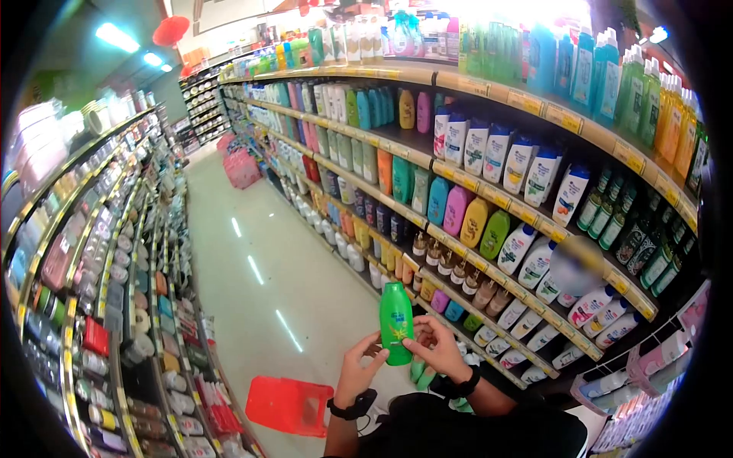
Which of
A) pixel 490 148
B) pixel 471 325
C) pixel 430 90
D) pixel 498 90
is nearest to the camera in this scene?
pixel 498 90

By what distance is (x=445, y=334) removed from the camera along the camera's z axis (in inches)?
14.21

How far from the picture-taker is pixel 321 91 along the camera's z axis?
1.014 metres

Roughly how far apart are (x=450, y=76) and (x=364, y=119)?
0.464m

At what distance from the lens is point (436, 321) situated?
385 mm

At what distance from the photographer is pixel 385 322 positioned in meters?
0.392

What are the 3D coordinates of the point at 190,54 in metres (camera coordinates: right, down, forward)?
(-5.322, -5.245, 4.530)

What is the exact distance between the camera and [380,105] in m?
0.886

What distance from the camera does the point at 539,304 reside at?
1.854 feet

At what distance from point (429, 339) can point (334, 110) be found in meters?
0.993

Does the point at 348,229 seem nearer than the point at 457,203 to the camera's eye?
No

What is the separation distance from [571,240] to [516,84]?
440 mm

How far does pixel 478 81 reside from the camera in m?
0.433

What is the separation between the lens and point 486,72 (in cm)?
42.2

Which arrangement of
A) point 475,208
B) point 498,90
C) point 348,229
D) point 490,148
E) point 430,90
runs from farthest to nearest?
point 348,229
point 430,90
point 475,208
point 490,148
point 498,90

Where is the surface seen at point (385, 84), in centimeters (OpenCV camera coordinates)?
(11.2, -56.5, 85.8)

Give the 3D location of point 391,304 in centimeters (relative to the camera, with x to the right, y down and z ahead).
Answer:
(5.8, 14.9, 39.4)

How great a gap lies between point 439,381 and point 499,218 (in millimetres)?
490

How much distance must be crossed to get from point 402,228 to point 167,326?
62.30 inches

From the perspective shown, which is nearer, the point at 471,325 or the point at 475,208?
the point at 475,208

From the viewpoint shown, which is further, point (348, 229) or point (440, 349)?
point (348, 229)

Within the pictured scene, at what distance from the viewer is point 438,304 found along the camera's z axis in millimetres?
1172

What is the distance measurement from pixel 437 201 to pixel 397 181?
0.664 feet
